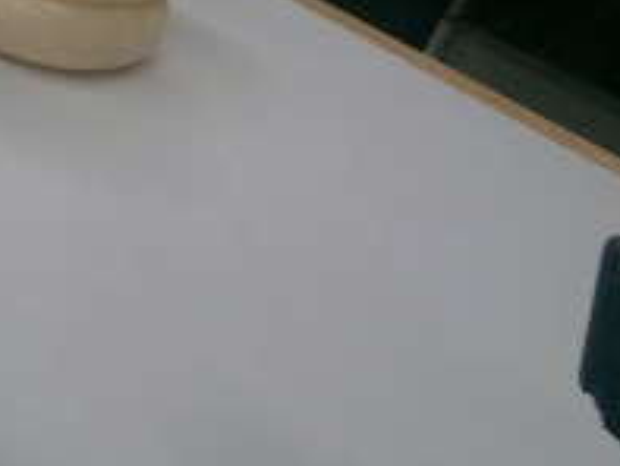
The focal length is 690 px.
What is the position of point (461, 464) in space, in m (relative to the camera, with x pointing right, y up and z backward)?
(0.042, -0.066, -0.206)

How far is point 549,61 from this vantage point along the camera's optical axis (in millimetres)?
1751

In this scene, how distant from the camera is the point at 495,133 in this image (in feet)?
1.36

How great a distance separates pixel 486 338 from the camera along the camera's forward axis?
0.26m

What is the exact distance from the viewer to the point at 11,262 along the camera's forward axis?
0.623 feet

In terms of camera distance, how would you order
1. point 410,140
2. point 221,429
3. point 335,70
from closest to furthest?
point 221,429 < point 410,140 < point 335,70

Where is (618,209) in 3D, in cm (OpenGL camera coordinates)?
(16.3, 1.3, -39.7)

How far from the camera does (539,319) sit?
0.923 ft

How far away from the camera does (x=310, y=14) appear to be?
457 millimetres

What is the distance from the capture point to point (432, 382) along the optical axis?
0.744 feet

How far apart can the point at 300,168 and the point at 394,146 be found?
0.07 meters

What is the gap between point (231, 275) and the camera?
0.23 meters

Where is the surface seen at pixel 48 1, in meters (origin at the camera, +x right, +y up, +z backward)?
(-0.102, 0.091, -0.255)

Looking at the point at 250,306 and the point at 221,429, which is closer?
the point at 221,429

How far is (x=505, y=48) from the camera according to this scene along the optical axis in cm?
174.0

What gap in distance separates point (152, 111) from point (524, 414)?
0.18 meters

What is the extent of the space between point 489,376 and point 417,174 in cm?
12.0

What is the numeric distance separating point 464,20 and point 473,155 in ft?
4.78

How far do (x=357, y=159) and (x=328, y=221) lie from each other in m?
0.06

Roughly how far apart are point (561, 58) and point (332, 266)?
1.66 meters

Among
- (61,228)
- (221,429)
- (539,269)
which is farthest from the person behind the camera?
(539,269)

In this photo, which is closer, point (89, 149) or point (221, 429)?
point (221, 429)

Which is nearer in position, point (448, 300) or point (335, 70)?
point (448, 300)
